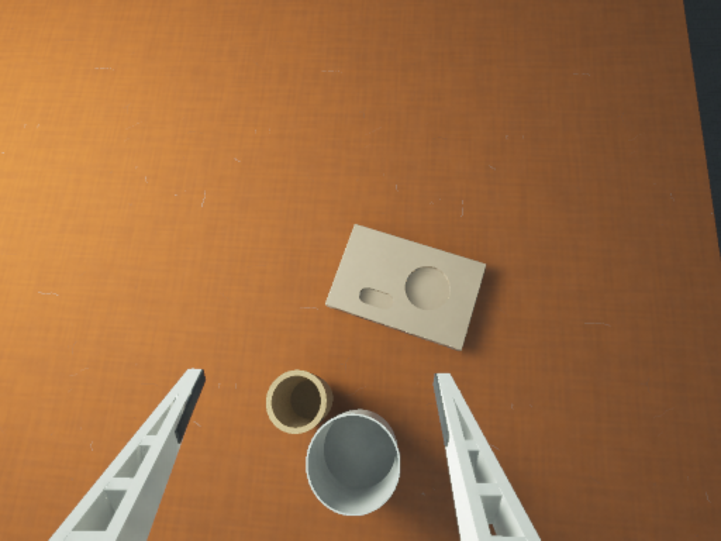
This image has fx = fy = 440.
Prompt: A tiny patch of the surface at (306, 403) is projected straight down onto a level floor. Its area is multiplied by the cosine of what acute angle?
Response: 0°

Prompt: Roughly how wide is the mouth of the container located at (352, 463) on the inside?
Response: 62 mm

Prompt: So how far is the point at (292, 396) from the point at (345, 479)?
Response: 80 mm

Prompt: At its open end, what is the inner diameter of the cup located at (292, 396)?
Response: 37 mm

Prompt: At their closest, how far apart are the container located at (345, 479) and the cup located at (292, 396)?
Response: 4 mm

